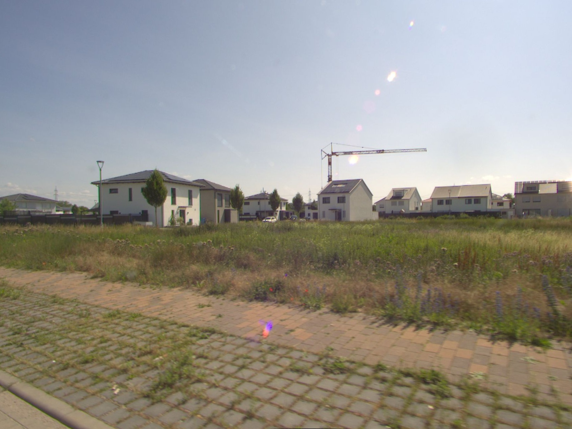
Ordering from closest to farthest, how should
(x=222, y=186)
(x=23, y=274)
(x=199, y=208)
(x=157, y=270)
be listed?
1. (x=157, y=270)
2. (x=23, y=274)
3. (x=199, y=208)
4. (x=222, y=186)

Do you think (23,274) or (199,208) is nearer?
(23,274)

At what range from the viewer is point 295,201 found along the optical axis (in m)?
79.0

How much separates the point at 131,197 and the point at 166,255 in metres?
45.5

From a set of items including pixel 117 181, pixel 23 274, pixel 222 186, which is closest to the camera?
pixel 23 274

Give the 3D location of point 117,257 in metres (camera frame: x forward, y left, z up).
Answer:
(9.93, 4.61, -1.14)

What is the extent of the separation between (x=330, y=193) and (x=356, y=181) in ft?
22.2

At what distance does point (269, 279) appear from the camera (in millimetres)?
6442

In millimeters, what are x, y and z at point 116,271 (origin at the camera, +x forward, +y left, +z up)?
(8441, 3950, -1279)

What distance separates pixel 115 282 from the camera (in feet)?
26.4

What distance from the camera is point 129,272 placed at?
27.3 feet

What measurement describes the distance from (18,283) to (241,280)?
5191mm

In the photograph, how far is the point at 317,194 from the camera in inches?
3012

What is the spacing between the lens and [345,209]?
238 feet

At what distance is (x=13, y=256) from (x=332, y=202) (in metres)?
64.7

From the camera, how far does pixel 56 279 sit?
8.80m

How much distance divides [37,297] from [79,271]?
3039 millimetres

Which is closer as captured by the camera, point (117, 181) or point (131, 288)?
point (131, 288)

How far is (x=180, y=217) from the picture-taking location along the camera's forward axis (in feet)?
170

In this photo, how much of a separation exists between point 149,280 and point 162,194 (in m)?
27.5

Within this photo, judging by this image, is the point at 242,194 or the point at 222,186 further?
the point at 222,186

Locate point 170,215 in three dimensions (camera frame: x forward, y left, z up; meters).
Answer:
(49.71, 15.90, -0.16)

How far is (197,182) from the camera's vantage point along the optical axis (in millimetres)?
66937
